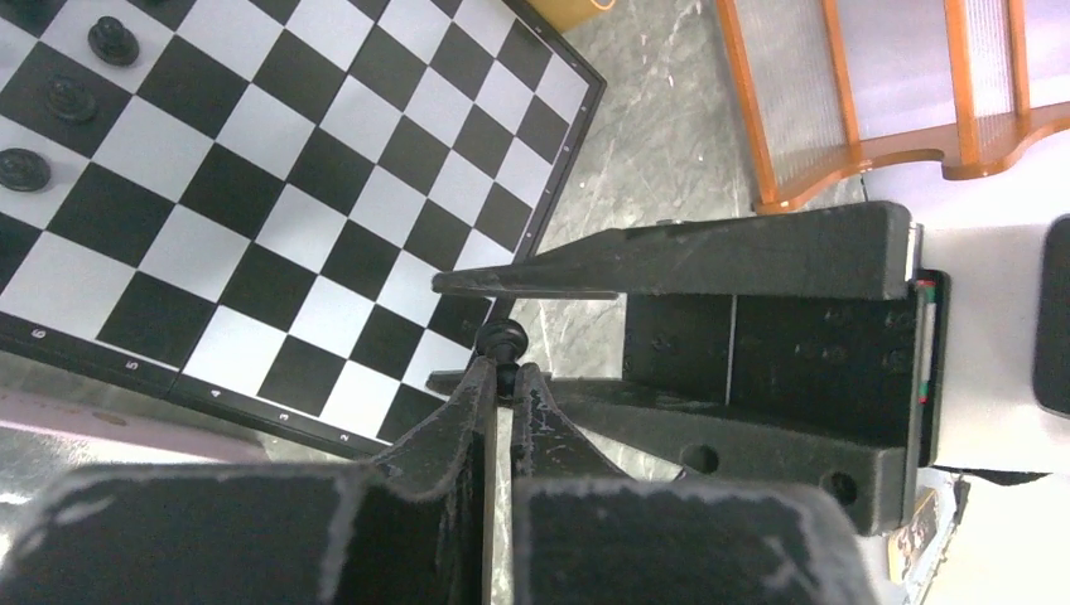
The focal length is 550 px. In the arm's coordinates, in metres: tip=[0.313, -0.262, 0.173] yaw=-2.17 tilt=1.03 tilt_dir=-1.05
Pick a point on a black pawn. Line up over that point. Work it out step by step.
Black pawn: at (28, 183)
Where the gripper would land: (344, 336)
Gap right in the picture ≈ -0.117 m
Gap up in the picture ≈ 0.060 m
Picture right, in the arm's axes = (cos(yaw), sin(yaw)) = (cos(-2.17), sin(-2.17)) = (-0.564, -0.826)
Picture up, in the arm's axes = (-sin(yaw), cos(yaw)) = (0.826, -0.564)
Move = gap right × picture right + gap up × picture up = -0.117 × (-0.564, -0.826) + 0.060 × (0.826, -0.564) = (0.116, 0.063) m
New position = tip + move = (0.313, -0.262) + (0.116, 0.063) = (0.429, -0.199) m
Distance to move = √(0.116² + 0.063²) = 0.132 m
Lined up before the move (within 0.02 m)? 0.132 ≥ 0.02, so no
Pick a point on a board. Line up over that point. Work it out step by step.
Board: at (321, 151)
Where the gripper would land: (344, 336)
Gap right in the picture ≈ -0.014 m
Gap up in the picture ≈ 0.090 m
Picture right, in the arm's axes = (cos(yaw), sin(yaw)) = (cos(-2.17), sin(-2.17)) = (-0.564, -0.826)
Picture up, in the arm's axes = (-sin(yaw), cos(yaw)) = (0.826, -0.564)
Move = gap right × picture right + gap up × picture up = -0.014 × (-0.564, -0.826) + 0.090 × (0.826, -0.564) = (0.082, -0.039) m
New position = tip + move = (0.313, -0.262) + (0.082, -0.039) = (0.395, -0.301) m
Distance to move = √(0.082² + (-0.039)²) = 0.091 m
Lined up before the move (within 0.02 m)? 0.091 ≥ 0.02, so no
